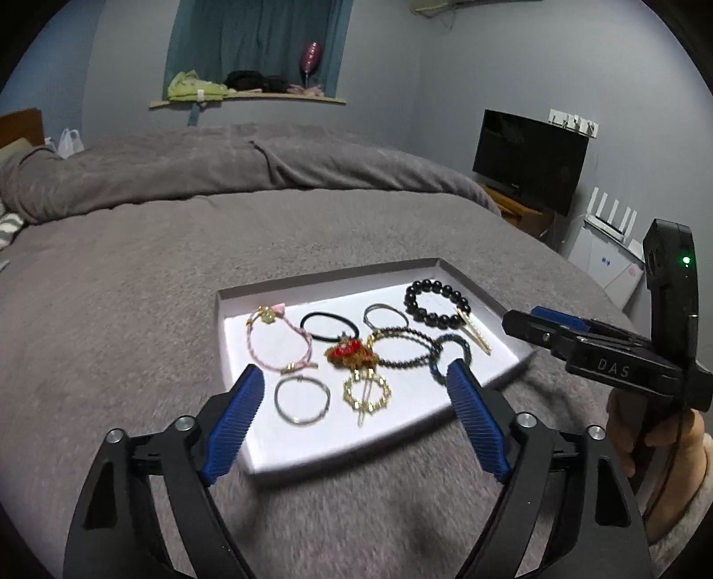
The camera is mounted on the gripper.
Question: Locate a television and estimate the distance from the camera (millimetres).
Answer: x=530, y=160, 1157mm

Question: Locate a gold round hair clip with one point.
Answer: x=367, y=392

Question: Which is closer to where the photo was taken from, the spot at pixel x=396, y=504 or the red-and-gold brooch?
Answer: the spot at pixel x=396, y=504

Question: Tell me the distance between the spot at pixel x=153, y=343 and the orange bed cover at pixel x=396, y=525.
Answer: I don't see an orange bed cover.

